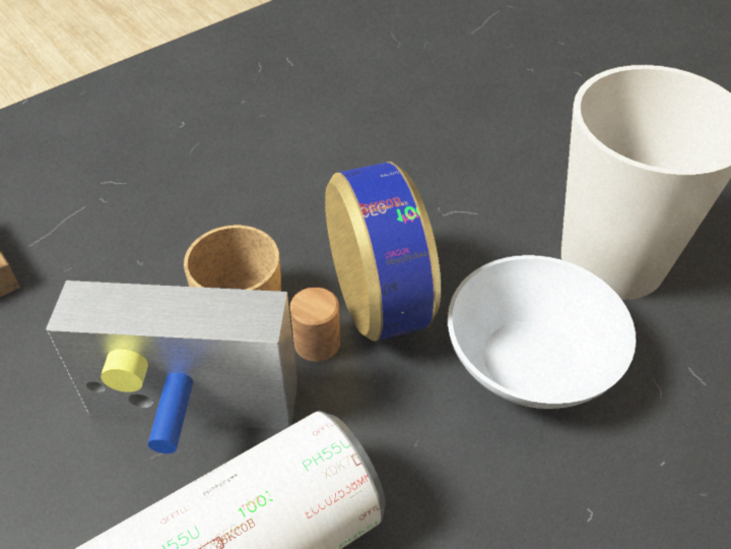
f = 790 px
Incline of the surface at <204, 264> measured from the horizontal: 87°
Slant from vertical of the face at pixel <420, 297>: 12°
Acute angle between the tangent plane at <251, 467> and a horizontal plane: 22°
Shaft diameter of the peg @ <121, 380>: 17 millimeters
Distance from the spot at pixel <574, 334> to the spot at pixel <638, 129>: 115 millimeters
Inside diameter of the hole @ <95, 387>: 9 millimeters
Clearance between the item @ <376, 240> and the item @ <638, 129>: 80 millimeters
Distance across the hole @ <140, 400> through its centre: 11 millimeters
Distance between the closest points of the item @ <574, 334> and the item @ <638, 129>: 13 millimeters
